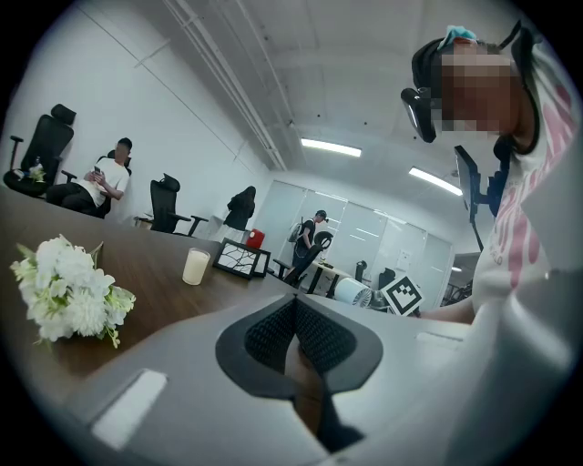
Of the pale cup at pixel (196, 266) and point (317, 126), the camera is farther from point (317, 126).
Taking depth into account, the pale cup at pixel (196, 266) and the fan at pixel (352, 292) are 0.36 metres apart.
Of the fan at pixel (352, 292) and point (379, 201), the camera is farther from point (379, 201).
Seen from the camera, of point (197, 195) and point (186, 138) the further one is point (197, 195).
Point (298, 115) is at a depth of 2.79 metres.
The z-distance from the camera to point (392, 223) is 2.91 metres.
The camera sees point (351, 178) at a depth of 3.43 metres.
The real-world distance between point (186, 138) and point (351, 178) is approximately 3.74 metres.
